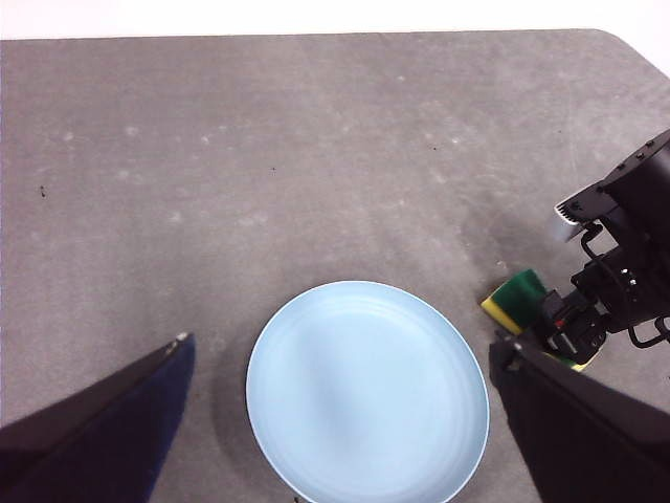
forward distance from fingertips along the gripper's pointing direction to the plate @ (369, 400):
22 centimetres.
lateral and vertical TCP move to the plate:
Right: 2 centimetres, then down: 19 centimetres.
